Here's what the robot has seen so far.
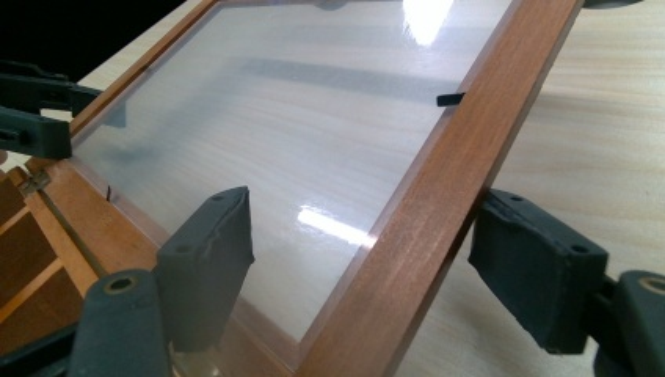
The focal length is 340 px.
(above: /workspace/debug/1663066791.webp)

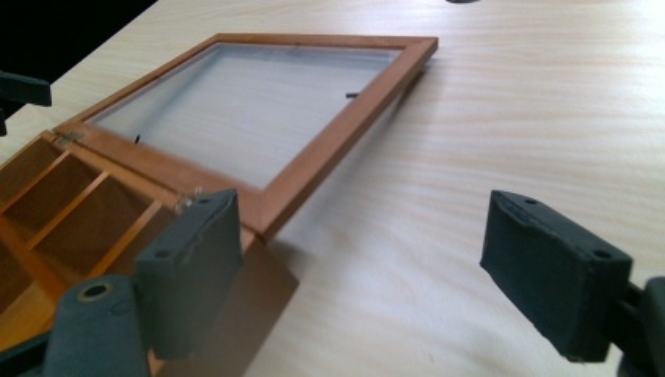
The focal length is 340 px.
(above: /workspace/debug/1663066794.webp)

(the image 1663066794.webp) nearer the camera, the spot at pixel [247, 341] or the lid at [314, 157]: the spot at pixel [247, 341]
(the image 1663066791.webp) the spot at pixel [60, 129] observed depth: 193 mm
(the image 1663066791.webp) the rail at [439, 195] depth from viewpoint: 82 mm
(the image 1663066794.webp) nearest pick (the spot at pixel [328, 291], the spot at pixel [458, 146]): the spot at pixel [328, 291]
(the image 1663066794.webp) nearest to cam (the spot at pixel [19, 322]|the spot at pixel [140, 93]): the spot at pixel [19, 322]
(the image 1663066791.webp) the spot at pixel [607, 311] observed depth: 61 mm
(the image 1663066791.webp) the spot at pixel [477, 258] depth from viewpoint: 88 mm
